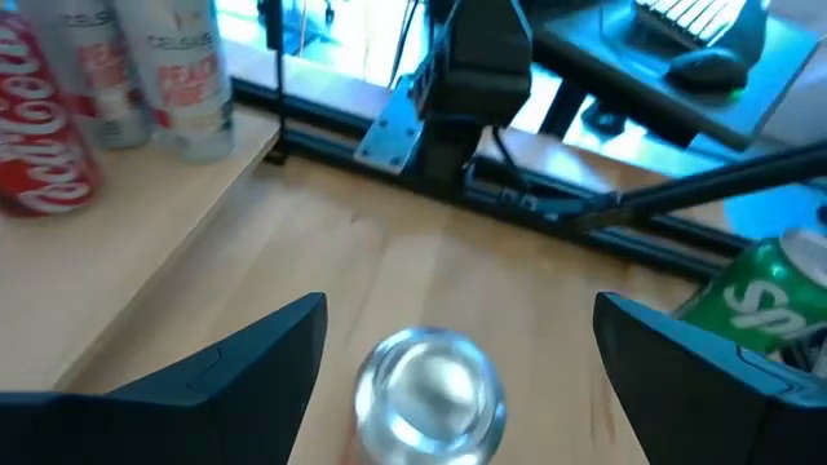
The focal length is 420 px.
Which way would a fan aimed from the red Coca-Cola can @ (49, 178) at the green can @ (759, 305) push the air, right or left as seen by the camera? right
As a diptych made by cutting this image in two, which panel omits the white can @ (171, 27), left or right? right
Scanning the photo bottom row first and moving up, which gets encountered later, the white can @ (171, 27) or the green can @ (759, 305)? the white can
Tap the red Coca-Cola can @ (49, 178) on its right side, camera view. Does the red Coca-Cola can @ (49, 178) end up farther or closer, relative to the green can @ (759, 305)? farther
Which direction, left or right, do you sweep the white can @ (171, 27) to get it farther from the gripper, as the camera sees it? left
